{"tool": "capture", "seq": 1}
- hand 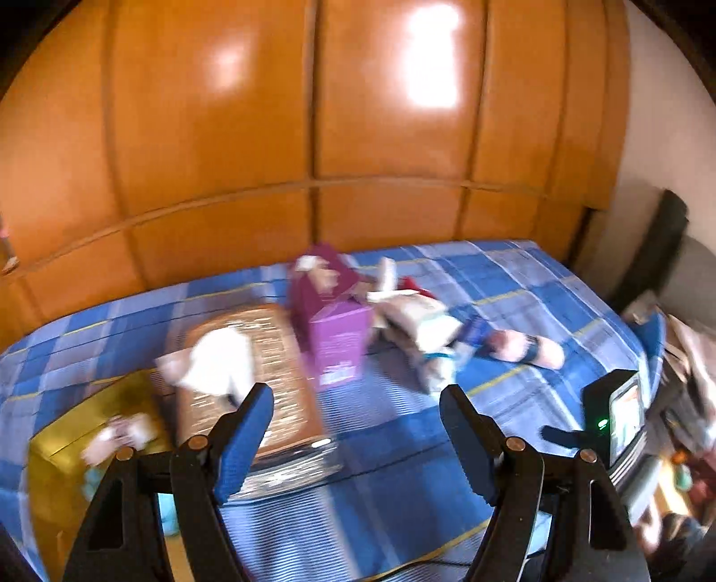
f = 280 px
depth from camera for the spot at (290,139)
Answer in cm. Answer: ~40.8 centimetres
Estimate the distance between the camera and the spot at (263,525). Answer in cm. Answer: ~19.0 centimetres
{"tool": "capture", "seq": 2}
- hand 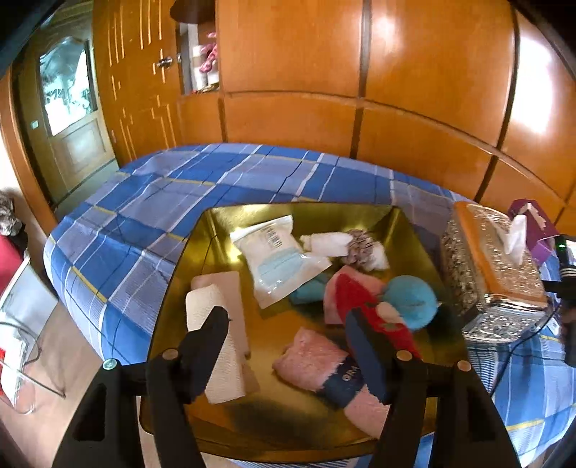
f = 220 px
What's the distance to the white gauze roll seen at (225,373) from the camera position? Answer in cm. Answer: ~14.6 centimetres
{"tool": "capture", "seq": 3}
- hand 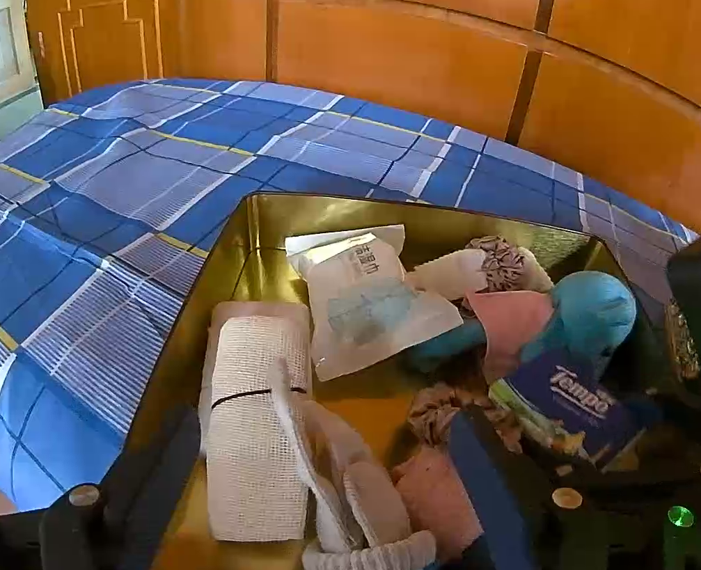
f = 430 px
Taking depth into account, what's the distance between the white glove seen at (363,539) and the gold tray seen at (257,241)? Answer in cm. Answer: ~22.6 centimetres
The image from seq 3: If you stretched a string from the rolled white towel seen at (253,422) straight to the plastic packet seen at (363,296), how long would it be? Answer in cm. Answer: ~9.9 centimetres
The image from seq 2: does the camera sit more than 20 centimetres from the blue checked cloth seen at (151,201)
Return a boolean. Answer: true
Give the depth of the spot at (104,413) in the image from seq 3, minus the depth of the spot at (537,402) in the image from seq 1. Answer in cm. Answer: -10.4 centimetres
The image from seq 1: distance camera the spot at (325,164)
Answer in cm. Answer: ~46.4 centimetres
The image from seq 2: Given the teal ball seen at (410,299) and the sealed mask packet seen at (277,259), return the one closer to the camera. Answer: the teal ball
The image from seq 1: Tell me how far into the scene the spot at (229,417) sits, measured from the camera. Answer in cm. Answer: ~8.6 centimetres
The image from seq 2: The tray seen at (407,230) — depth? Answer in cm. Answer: ~26.0 centimetres
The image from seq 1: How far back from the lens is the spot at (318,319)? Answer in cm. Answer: ~24.7 centimetres
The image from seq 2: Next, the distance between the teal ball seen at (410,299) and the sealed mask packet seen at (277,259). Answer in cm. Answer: ~13.6 centimetres
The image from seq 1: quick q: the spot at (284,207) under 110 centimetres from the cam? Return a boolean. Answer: true
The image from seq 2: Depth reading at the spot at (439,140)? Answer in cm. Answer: ~38.9 centimetres
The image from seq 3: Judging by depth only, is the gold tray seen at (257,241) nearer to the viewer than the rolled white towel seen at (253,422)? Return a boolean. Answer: false
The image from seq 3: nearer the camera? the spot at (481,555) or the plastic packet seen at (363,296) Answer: the spot at (481,555)
